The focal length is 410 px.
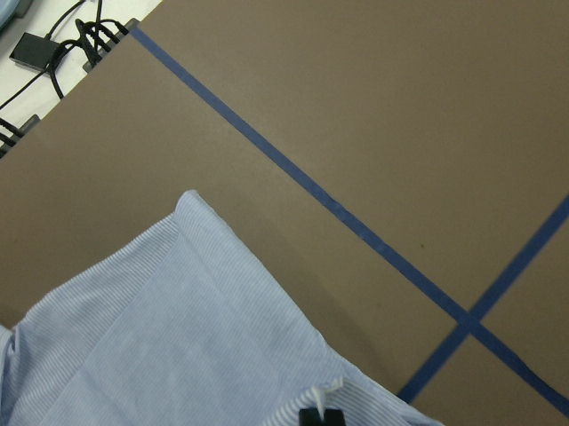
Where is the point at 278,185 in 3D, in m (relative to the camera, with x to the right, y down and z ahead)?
(-0.006, -0.021, 0.340)

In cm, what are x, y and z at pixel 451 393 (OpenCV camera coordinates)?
(11.1, 12.3, 27.6)

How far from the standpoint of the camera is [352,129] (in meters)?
0.342

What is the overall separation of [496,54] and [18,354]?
46.1 centimetres

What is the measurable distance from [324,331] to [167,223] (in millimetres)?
157

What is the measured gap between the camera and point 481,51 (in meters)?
0.340

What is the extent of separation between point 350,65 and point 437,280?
0.643 ft

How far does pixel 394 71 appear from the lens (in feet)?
1.148

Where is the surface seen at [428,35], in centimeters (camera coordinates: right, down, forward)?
(12.3, -15.1, 35.3)

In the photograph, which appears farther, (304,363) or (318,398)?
(304,363)

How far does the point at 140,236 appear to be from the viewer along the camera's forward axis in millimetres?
349

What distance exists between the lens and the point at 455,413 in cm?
27.2

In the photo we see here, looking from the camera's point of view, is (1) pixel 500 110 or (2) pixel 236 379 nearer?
(2) pixel 236 379

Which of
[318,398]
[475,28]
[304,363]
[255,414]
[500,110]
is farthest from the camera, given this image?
[475,28]

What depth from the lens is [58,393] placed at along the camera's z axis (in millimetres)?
323

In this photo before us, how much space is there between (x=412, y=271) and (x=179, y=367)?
0.190 m

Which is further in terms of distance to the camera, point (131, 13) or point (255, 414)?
point (131, 13)

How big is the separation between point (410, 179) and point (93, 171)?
279 mm

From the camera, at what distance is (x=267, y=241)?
1.079 ft

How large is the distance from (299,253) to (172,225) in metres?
0.109

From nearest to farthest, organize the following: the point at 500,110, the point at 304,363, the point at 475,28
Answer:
the point at 304,363, the point at 500,110, the point at 475,28

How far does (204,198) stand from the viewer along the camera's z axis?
0.349m

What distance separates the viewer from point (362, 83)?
1.156ft
